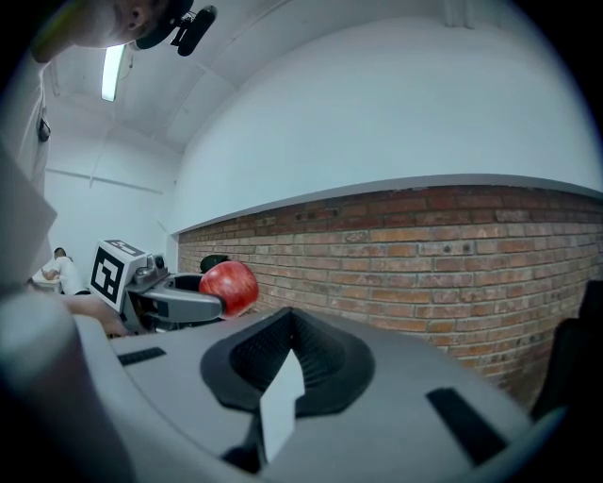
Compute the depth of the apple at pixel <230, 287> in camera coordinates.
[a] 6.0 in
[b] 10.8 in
a
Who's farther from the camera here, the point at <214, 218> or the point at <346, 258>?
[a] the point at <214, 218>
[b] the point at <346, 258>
a
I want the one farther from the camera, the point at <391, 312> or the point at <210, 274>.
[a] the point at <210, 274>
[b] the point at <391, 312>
b
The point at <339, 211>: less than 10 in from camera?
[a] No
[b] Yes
a
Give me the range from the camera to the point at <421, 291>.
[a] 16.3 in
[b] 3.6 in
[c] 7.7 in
a
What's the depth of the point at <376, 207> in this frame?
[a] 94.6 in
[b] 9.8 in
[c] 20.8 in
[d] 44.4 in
c
